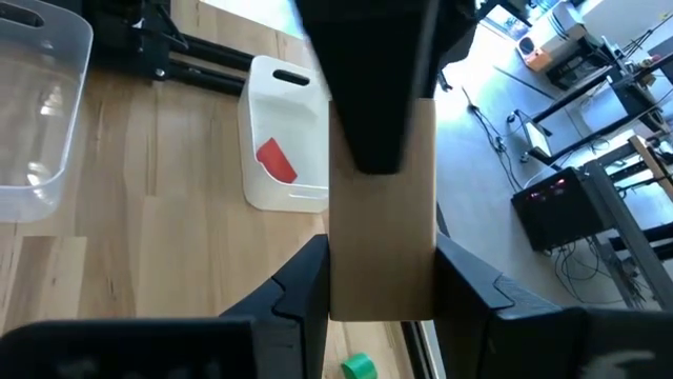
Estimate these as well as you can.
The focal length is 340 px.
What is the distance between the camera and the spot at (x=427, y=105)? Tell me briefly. 0.09 metres.
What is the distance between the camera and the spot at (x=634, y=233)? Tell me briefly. 2.44 metres.
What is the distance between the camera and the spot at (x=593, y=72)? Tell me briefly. 4.95 metres.
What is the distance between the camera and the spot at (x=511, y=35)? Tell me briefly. 4.83 metres.
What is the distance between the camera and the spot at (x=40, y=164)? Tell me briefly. 0.32 metres.
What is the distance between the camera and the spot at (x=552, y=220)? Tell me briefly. 2.62 metres.
